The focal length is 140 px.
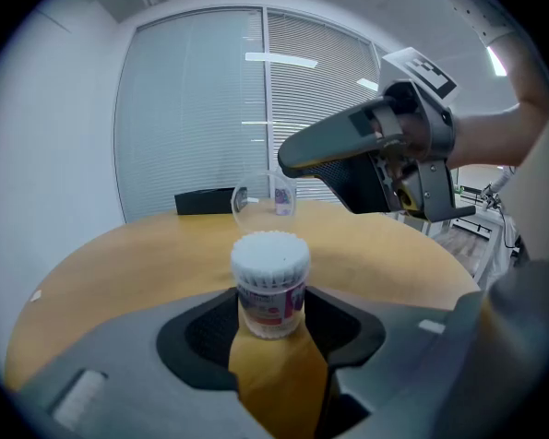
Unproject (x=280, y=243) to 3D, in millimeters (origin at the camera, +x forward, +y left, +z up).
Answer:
(90, -4, -16)

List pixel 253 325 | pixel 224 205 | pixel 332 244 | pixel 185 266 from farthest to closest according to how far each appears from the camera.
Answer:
pixel 224 205 > pixel 332 244 > pixel 185 266 > pixel 253 325

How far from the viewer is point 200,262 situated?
0.659 feet

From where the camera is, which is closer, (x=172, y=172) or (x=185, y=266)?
(x=185, y=266)

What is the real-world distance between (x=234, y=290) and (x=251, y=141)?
88.4 cm

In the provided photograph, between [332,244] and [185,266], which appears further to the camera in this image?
[332,244]

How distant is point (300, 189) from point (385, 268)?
0.830m

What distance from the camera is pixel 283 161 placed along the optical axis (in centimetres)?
11.6

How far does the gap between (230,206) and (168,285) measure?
37.3 cm

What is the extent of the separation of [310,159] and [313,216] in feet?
1.156

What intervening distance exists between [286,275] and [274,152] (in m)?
0.885

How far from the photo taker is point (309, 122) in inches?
32.12

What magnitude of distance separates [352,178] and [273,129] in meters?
0.849

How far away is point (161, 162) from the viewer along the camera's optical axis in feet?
2.249

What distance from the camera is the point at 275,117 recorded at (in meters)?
0.765

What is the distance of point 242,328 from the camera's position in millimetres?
102

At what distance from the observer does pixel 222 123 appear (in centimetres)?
70.9

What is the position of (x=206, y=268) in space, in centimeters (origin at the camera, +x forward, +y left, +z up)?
(18.6, 10.1, -7.3)

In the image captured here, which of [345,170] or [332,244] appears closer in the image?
[345,170]

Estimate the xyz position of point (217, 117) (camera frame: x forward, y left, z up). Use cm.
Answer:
(69.0, 34.2, 61.8)

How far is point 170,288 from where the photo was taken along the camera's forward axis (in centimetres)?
14.1

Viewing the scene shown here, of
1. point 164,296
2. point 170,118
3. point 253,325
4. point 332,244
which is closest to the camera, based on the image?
point 253,325

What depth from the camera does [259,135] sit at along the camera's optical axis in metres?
0.783
